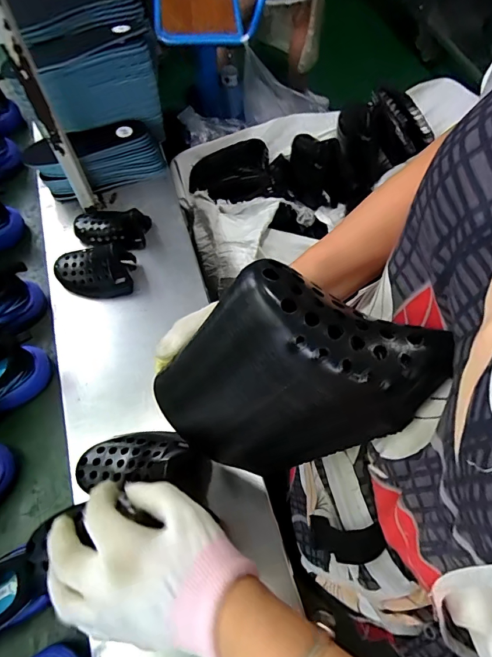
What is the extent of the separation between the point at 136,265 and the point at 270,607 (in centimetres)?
53.7

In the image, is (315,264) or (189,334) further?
(315,264)

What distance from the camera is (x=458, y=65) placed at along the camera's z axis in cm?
223.3

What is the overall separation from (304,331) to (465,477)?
0.096 meters

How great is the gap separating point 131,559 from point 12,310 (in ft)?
1.528

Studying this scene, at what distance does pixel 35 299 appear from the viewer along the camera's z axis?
60.3 cm

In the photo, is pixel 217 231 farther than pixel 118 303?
Yes

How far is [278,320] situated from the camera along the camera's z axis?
210 mm

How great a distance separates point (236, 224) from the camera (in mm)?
836

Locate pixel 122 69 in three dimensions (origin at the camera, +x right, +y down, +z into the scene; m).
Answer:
(-0.197, -0.409, 0.634)

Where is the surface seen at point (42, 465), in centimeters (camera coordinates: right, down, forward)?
(-27.5, 18.6, 53.0)

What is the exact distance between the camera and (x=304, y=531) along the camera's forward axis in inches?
18.96

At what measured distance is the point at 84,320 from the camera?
0.599 metres

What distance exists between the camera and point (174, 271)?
0.655 metres

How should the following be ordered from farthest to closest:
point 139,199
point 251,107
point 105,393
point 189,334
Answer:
point 251,107 > point 139,199 > point 105,393 > point 189,334

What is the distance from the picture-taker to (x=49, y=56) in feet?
1.872

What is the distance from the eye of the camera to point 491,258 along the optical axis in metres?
0.174

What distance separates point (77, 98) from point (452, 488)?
71.9 centimetres

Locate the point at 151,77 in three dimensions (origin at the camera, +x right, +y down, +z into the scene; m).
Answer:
(-0.160, -0.423, 0.678)

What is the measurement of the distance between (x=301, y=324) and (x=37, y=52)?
0.617 meters

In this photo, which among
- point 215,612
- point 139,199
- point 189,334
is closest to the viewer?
point 215,612

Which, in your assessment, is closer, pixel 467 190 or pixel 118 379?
pixel 467 190

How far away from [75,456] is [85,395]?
0.268 ft
